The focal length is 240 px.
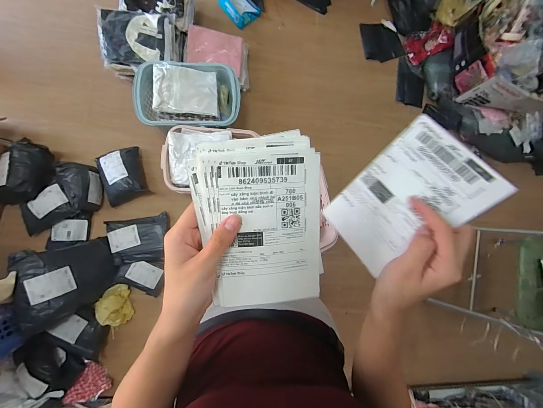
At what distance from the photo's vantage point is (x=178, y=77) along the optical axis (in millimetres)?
1090

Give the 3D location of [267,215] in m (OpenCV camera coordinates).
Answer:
(-0.004, 0.011, 0.236)

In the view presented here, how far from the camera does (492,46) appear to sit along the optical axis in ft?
3.859

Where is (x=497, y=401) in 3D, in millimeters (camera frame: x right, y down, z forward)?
(1111, 969, 1204)

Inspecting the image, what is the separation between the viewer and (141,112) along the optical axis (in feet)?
3.564

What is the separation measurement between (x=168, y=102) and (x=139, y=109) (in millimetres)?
142

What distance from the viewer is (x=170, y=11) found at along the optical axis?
1163 millimetres

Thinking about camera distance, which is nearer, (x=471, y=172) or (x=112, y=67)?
(x=471, y=172)

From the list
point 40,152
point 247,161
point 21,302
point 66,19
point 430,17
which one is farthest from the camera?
point 430,17

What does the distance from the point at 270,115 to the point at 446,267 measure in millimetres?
1290

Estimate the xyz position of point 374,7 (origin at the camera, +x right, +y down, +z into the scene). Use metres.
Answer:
(0.634, -1.211, 1.508)

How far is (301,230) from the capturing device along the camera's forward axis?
24.7cm

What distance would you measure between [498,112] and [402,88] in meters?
0.540

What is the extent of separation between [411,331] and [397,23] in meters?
1.942

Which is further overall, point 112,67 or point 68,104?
point 68,104

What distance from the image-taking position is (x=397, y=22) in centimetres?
150.1

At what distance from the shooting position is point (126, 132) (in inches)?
53.14

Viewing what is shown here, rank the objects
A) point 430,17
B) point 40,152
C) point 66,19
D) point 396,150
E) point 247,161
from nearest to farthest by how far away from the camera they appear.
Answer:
point 247,161 < point 396,150 < point 40,152 < point 66,19 < point 430,17

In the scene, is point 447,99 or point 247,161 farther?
point 447,99

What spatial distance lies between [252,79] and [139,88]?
58.0cm

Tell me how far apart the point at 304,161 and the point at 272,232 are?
0.247ft

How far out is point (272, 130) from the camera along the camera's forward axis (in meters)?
1.380

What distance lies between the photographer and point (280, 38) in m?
1.451
